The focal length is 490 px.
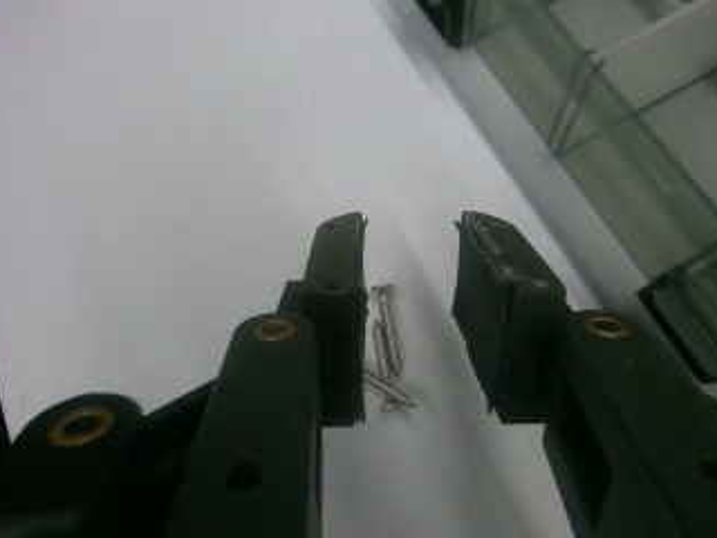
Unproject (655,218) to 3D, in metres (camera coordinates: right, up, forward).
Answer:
(0.066, 0.011, 0.104)

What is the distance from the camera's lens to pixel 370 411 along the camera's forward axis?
0.130m

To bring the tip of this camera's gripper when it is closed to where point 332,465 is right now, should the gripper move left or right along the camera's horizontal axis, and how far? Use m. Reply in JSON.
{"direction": "left", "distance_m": 0.020}

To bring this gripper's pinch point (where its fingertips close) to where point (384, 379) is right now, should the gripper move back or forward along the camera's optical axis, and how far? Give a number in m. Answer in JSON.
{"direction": "forward", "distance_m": 0.019}

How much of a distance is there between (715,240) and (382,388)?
0.083 meters

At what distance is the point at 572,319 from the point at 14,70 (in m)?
0.211

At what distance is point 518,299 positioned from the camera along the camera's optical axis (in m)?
0.074

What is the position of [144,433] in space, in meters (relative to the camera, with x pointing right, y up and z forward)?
(-0.027, -0.021, 0.063)

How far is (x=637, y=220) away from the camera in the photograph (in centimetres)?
11.3

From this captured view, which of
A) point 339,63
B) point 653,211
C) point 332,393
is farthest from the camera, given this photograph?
point 339,63

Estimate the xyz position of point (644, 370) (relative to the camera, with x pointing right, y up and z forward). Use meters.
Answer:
(0.037, -0.013, 0.062)

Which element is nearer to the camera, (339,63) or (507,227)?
(507,227)

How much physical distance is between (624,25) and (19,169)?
0.206 meters

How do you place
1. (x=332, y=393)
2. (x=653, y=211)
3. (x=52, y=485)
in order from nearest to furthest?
(x=52, y=485) → (x=332, y=393) → (x=653, y=211)

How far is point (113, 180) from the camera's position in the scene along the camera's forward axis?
0.537 feet

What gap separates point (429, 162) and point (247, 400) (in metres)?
0.104

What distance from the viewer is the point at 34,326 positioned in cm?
15.4

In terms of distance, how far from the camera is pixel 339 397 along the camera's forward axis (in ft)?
0.268

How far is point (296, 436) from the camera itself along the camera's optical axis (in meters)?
0.056

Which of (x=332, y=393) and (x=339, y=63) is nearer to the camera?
(x=332, y=393)

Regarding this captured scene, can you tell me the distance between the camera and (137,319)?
0.149m

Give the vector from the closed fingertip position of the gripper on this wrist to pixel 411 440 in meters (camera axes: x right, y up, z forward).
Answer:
(0.000, -0.038, 0.014)

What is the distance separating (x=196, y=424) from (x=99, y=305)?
99 millimetres

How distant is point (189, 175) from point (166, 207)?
1.2 centimetres

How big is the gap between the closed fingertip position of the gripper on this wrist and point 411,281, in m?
0.027

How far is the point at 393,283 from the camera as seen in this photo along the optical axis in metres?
0.139

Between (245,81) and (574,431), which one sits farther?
(245,81)
